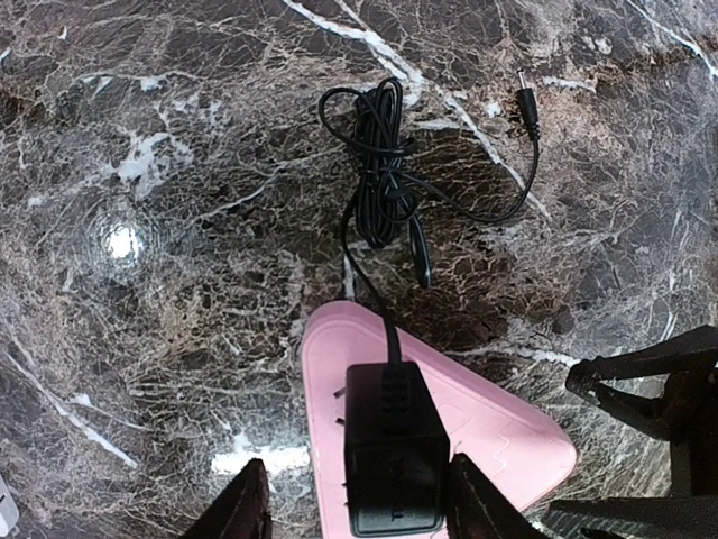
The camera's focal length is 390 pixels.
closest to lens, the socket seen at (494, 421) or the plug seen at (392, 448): plug
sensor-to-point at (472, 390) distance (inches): 5.3
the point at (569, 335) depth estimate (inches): 7.4
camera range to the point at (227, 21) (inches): 5.4
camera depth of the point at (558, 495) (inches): 8.1
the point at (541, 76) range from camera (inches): 6.6
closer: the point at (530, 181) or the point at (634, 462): point at (530, 181)
